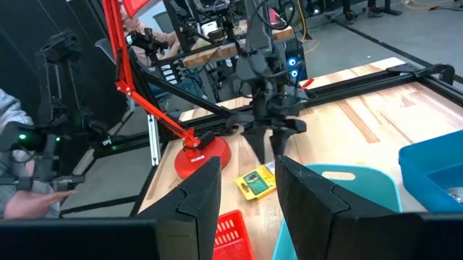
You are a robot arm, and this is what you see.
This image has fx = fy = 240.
The teal plastic tray at (372,184) is the target. How far do I shift sideways and vertically to align?
1) right: 0.196 metres and down: 0.140 metres
2) left: 0.196 metres and up: 0.140 metres
3) left: 0.196 metres and down: 0.140 metres
4) right: 0.196 metres and up: 0.140 metres

1) right: 0.196 metres and down: 0.140 metres

